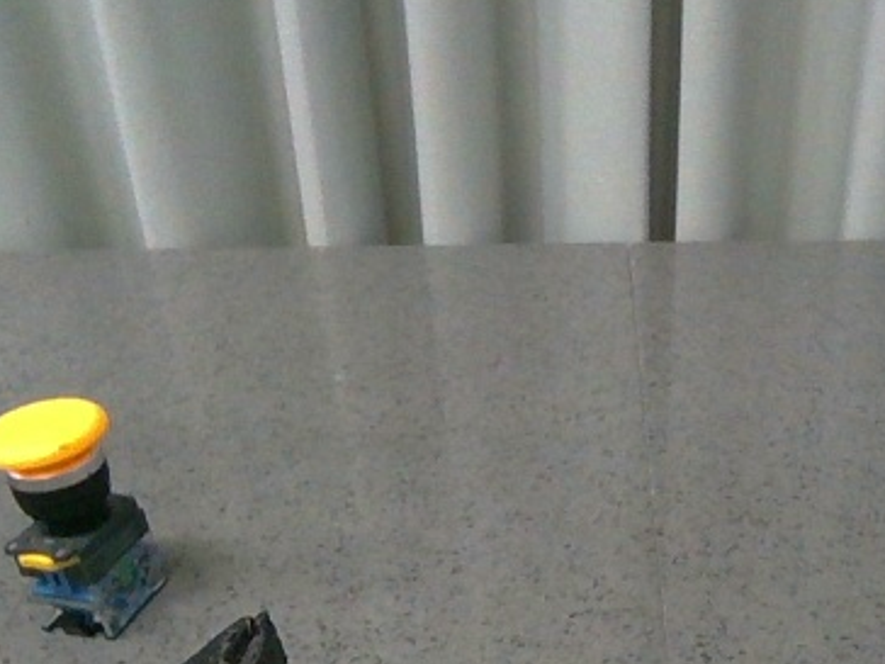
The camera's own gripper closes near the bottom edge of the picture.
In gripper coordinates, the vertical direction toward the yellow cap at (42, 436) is down.
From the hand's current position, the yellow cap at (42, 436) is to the left.
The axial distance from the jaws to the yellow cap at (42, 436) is 18.1 centimeters.
